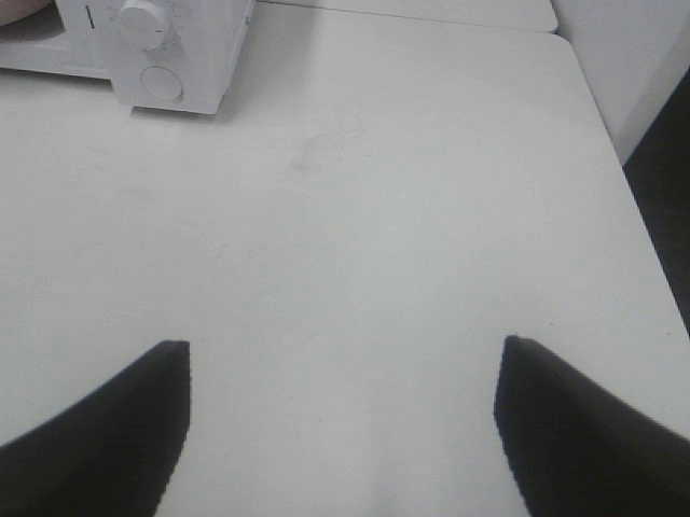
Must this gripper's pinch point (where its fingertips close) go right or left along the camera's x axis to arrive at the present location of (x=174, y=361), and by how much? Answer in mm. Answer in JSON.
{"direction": "left", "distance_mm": 34}

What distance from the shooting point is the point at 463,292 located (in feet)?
1.403

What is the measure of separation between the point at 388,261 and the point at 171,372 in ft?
1.119

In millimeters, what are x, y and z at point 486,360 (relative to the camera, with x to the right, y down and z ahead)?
(103, 89, 392)

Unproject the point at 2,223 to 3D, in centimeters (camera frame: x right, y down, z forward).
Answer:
(-27.0, -1.1, 42.9)

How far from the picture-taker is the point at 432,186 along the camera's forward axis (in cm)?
49.9

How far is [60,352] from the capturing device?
367 mm

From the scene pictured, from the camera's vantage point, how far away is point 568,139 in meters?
0.562

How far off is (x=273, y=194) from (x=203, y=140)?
0.311 feet

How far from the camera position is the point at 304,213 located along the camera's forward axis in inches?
18.21

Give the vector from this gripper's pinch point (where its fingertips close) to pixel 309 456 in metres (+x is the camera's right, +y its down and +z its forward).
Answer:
(-0.022, 0.105, 0.219)

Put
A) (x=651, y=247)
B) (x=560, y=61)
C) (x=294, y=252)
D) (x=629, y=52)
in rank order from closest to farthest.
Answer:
(x=294, y=252)
(x=651, y=247)
(x=629, y=52)
(x=560, y=61)

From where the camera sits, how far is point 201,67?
0.468 m

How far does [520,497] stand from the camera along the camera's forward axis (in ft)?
1.099

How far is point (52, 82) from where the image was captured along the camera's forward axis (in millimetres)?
540

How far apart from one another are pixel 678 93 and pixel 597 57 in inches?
4.47

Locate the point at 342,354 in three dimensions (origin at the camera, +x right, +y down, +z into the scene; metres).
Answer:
(-0.002, 0.083, 0.384)

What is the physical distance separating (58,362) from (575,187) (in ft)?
1.499

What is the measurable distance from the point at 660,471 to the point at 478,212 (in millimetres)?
425

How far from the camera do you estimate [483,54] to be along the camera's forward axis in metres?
0.647

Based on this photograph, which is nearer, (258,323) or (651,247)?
(258,323)

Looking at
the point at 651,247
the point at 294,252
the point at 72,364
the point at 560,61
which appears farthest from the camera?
the point at 560,61

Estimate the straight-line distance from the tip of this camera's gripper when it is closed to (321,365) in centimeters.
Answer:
26.4

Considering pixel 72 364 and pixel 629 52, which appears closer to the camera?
pixel 72 364

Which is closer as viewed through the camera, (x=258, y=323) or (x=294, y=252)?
(x=258, y=323)

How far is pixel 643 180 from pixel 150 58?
0.512 m

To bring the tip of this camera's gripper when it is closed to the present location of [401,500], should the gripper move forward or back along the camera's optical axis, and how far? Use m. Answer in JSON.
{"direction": "forward", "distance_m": 0.208}
